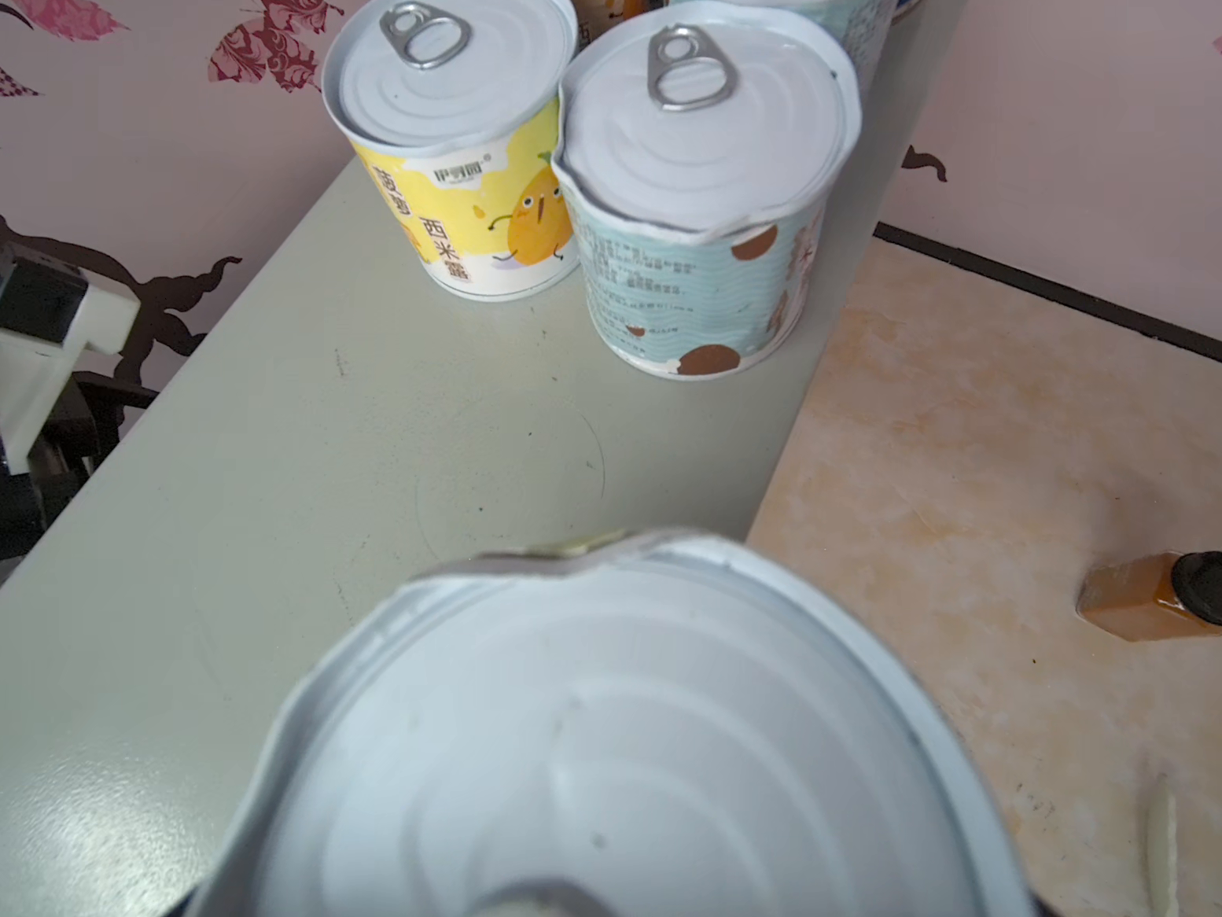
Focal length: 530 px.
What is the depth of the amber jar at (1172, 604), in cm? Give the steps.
Real span ≈ 5.7 cm
Endpoints: (1169, 553), (1175, 637)
Span in the image = √((1175 - 1169)² + (637 - 553)²) = 84 px
Distance from the camera = focal length × real span / span in the image = 530 × 5.7 / 84 = 36.0 cm
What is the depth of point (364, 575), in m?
0.161
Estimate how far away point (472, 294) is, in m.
0.191
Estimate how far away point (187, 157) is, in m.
0.605
